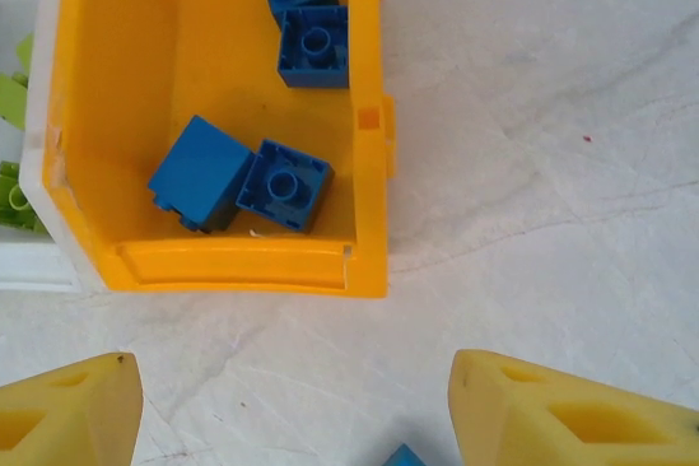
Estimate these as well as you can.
Q: Which thirds line would the lime green square lego @ (7, 96) have to cross the centre of the frame to reach: right or left?
A: right
Q: If a vertical line is drawn on the image halfway between the lime green square lego @ (7, 96) and the blue brick @ (287, 181), is the lime green square lego @ (7, 96) to its right or left?
A: left
Q: If y coordinates were measured upward from the bottom edge of the photo, which of the lime green square lego @ (7, 96) or the blue lego @ (196, 182) would have the larger y?
A: the lime green square lego
Q: Which of the lime green square lego @ (7, 96) or the blue lego @ (196, 182) would a wiper moving upward from the image's bottom border reach sooner?
A: the blue lego
